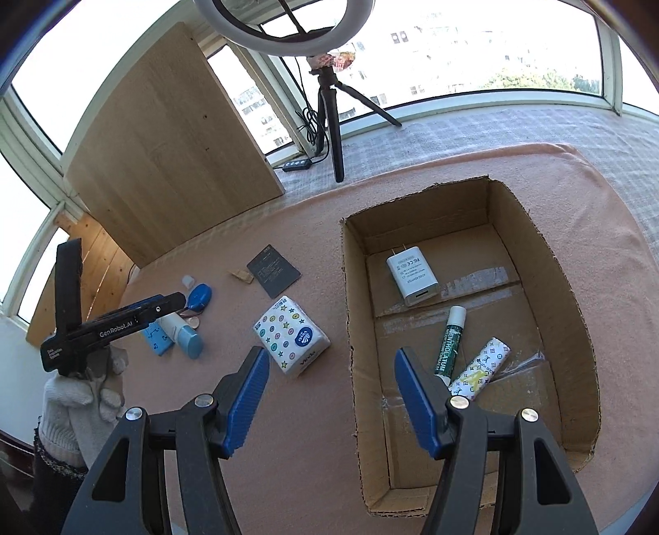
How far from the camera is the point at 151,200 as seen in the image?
0.451 metres

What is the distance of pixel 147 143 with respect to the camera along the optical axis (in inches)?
13.68

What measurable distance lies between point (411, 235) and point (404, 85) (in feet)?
1.280

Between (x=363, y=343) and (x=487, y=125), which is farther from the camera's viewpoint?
(x=487, y=125)

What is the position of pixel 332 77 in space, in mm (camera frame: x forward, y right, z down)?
(302, 2, -328)

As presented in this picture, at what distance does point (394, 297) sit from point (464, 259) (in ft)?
0.274

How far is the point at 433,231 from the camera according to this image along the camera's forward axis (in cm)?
25.5

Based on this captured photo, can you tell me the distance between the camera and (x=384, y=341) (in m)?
0.231

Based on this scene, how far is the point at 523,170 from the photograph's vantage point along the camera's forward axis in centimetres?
25.5

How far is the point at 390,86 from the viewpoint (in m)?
0.396

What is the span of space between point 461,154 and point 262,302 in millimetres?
363

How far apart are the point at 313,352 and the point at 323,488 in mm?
139

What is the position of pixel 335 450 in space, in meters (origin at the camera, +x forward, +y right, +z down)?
(0.199, 0.005, 0.152)

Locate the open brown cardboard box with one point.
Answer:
[577,349]

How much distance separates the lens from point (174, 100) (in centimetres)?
29.2

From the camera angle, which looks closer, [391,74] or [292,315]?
[292,315]

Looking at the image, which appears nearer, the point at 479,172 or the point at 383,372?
the point at 383,372

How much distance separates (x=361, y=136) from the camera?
1.488 feet
